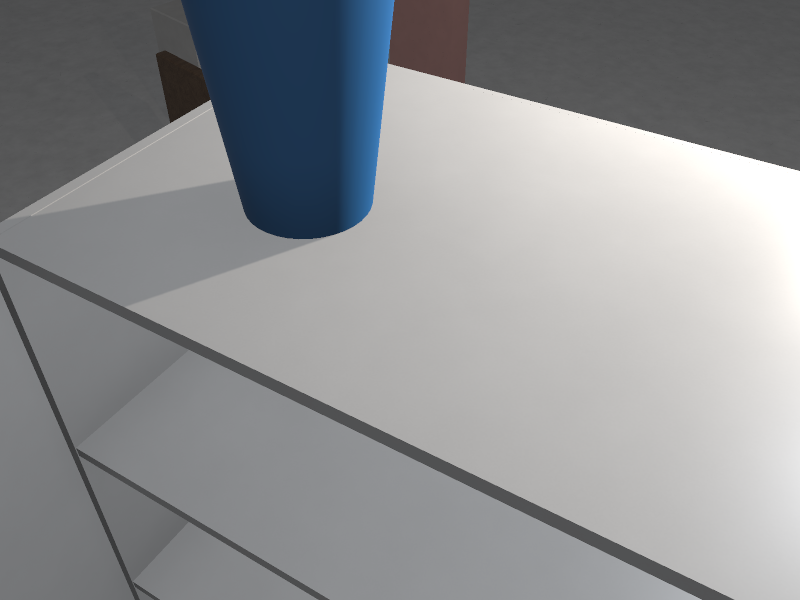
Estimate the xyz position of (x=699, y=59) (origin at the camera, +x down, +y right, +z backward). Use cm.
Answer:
(-98.0, 122.1, -320.8)

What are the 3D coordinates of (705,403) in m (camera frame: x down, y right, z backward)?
(0.033, 0.099, -0.254)

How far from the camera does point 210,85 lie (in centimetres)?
28.7

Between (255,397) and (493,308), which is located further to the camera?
(255,397)

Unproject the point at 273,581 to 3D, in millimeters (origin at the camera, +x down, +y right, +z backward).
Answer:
(177, -79, -494)

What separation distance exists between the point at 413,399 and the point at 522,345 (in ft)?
0.151

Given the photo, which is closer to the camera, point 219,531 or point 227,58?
point 227,58

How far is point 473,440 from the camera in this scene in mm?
243

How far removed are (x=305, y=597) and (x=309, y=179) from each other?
11.67 inches

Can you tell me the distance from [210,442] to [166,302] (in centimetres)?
13.9

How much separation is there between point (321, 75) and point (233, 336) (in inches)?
3.77

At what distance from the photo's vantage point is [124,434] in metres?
0.414

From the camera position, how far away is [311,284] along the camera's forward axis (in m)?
0.300

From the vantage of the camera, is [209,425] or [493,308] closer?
[493,308]

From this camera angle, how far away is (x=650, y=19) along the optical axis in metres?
3.529

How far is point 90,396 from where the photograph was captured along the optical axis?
1.324 feet

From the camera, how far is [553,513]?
223mm

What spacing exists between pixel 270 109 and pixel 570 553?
0.777 ft

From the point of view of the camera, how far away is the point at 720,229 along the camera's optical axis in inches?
12.87

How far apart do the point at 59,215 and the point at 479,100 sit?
21.5cm

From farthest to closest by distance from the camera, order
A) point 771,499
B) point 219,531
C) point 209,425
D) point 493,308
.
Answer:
1. point 209,425
2. point 219,531
3. point 493,308
4. point 771,499

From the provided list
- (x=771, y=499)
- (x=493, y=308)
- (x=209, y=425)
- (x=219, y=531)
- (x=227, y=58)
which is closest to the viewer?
(x=771, y=499)

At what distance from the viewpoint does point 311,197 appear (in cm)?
30.6
